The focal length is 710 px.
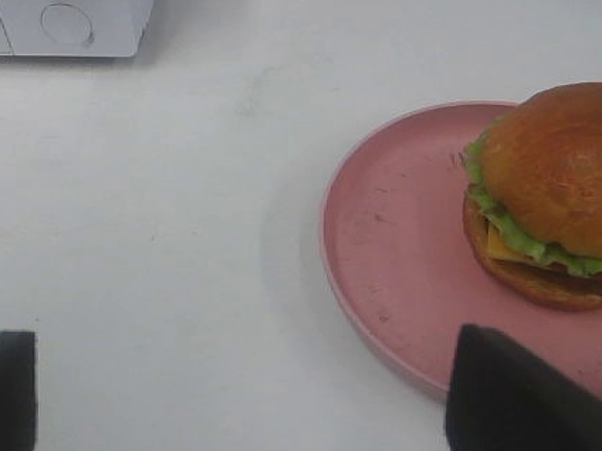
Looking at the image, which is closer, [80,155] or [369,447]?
[369,447]

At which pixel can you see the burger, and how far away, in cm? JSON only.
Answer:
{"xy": [585, 189], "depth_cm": 33.7}

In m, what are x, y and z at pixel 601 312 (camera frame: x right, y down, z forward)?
(0.159, 0.046, 0.399)

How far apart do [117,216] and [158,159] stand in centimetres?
5.3

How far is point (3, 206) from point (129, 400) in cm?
16.3

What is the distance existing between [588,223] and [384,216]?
5.10 inches

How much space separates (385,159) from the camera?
45.3 cm

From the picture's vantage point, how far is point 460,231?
437 millimetres

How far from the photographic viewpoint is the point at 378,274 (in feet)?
1.36

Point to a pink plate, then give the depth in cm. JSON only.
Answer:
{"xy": [398, 250], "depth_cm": 42.6}

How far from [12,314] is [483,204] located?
0.27 m

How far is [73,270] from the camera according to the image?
1.361 feet

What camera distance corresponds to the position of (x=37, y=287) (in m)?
0.41

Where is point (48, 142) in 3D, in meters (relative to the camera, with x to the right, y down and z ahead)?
(-0.174, -0.057, 0.477)

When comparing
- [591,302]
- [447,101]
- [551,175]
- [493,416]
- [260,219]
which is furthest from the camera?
[447,101]

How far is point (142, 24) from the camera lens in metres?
0.51

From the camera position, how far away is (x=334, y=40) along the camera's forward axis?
0.55 m

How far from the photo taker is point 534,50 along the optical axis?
54.3 cm

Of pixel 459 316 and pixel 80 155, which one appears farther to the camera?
pixel 80 155
